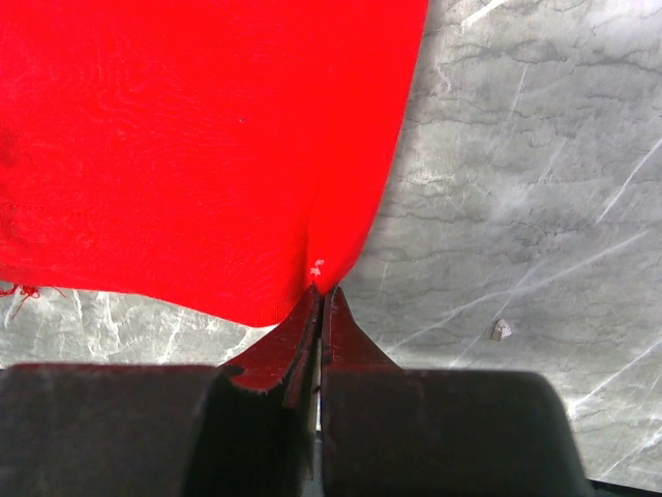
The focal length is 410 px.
How far does the camera sit from point (x=70, y=136)? No need to be exact. Answer: 13 cm
Quick one: depth of the red t-shirt at pixel (x=186, y=135)? No need to be exact. Answer: 13 cm
Judging from the image, how far is the red t-shirt at pixel (x=186, y=135) from point (x=293, y=231)? No need to be exact. Answer: 4 cm
Which is at a greater distance from the camera, point (x=257, y=111) or point (x=130, y=205)? Answer: point (x=130, y=205)
How much distance separates the camera from point (x=509, y=265)? No need to be exact. Answer: 14 cm
Quick one: depth of point (x=581, y=158)? No need to be exact. Answer: 12 cm
